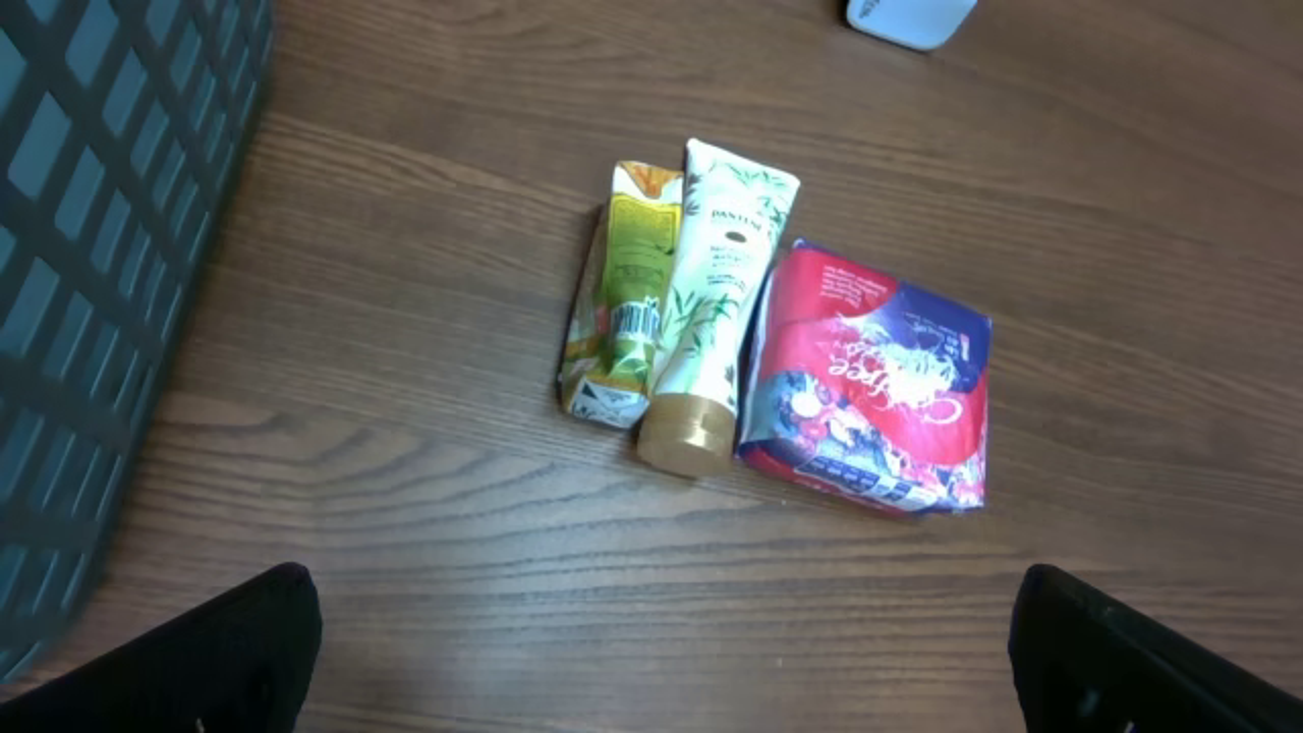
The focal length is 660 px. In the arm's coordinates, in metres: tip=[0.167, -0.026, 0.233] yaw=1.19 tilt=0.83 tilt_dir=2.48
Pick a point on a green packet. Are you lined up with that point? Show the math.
Green packet: pixel (607, 359)
Where the gripper would land if lowered straight down: (500, 594)
Offset right in the image ≈ 0.036 m
Offset up in the image ≈ 0.105 m
Image right, in the arm's axes = (cos(yaw), sin(yaw)) = (cos(1.19), sin(1.19)) = (0.372, 0.928)
Image up, in the arm's axes = (-sin(yaw), cos(yaw)) = (-0.928, 0.372)
Move = offset right * image right + offset up * image up = 0.036 * (0.372, 0.928) + 0.105 * (-0.928, 0.372) = (-0.084, 0.072) m
Target = tip + move = (0.167, -0.026) + (-0.084, 0.072) = (0.083, 0.046) m
Length of the move = sqrt((-0.084)^2 + 0.072^2) = 0.111 m
Lined up (within 0.02 m)? 0.111 >= 0.02, so no
